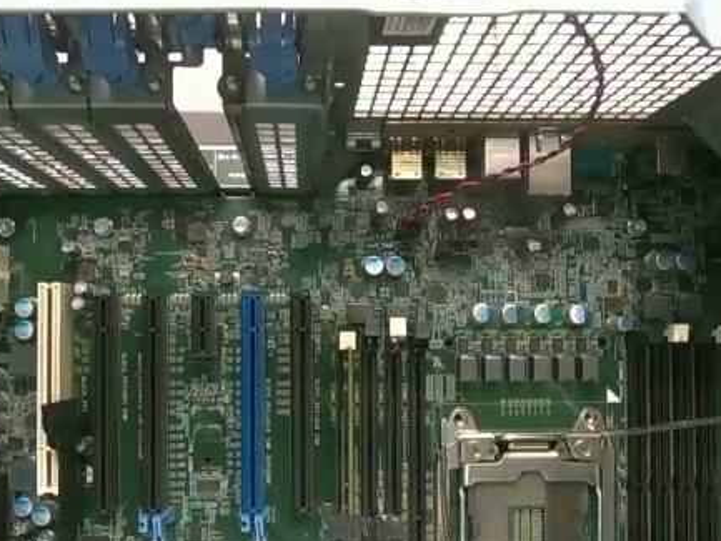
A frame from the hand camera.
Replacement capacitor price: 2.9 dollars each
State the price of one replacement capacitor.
2.9 dollars
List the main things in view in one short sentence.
There are a green circuit board, expansion slots, memory slots, a processor socket, capacitors, a twisted red and black wire, and metal grilles.
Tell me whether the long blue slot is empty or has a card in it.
The long blue slot is empty.
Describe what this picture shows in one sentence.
A green computer motherboard sits inside an open case, with expansion slots on the left, a metal-framed processor socket at the lower right, and perforated metal panels along the top.
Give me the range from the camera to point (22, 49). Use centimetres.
The camera is 15.7 cm from point (22, 49).
